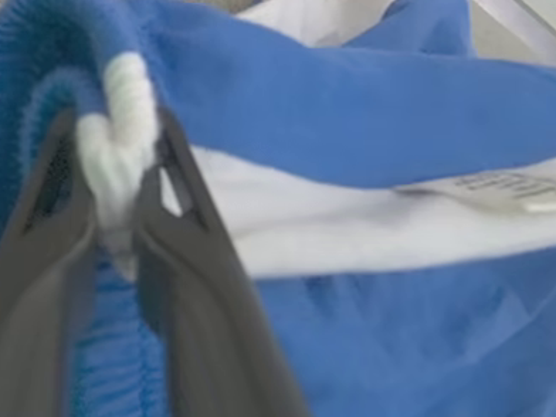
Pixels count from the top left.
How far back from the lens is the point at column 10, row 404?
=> 6.1 cm
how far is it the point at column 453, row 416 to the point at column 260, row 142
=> 11.7 cm
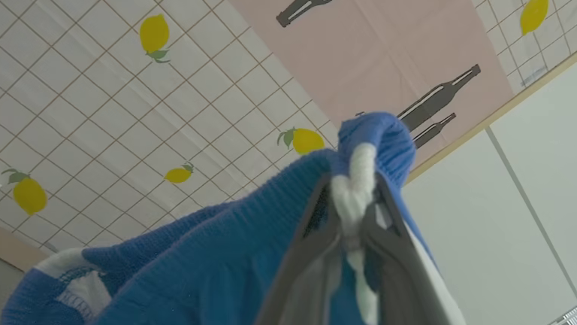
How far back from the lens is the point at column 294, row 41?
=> 56.2 cm
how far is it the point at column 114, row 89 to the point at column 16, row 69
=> 12.6 cm
